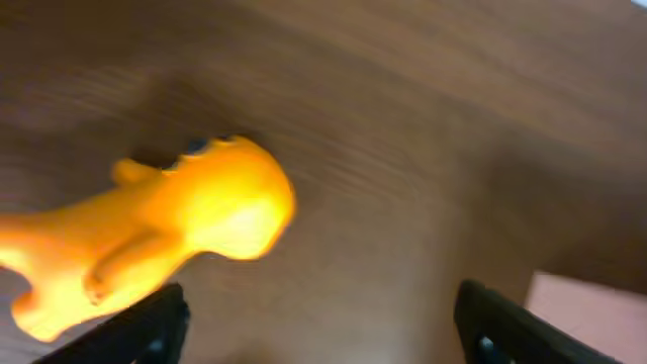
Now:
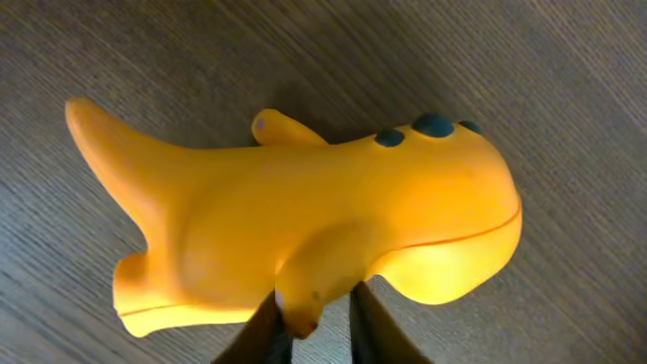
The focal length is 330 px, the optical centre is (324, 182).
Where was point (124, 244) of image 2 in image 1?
hidden
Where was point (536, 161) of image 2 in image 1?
[339, 123]
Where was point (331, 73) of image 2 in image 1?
[167, 116]
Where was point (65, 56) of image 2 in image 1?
out of view
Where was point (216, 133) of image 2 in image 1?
[100, 184]
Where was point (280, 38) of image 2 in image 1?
[124, 107]
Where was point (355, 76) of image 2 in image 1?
[185, 112]
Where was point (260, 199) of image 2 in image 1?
[108, 206]
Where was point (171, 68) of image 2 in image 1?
[53, 152]
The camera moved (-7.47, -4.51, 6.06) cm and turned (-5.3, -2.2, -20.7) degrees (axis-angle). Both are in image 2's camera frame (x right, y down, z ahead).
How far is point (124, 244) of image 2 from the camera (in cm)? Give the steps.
In image 1: hidden, so can't triangulate
Depth ≈ 14.9 cm
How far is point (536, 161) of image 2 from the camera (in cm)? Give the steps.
In image 1: (339, 123)
Lens distortion: small
Corrected for the turn = (339, 123) rotated by (5.3, 2.2, 20.7) degrees = (378, 103)
Shift in x = 378 − 536 = -158 px
Pixels from centre = 378 − 324 = 54 px
Depth = (focal length × move right − pixels from centre × move ahead) / shift = (330 × (-7.47) − 54 × 6.06) / (-158) = (-2465.1 − 327.24) / (-158) = -2792.34 / (-158) = 17.7 cm
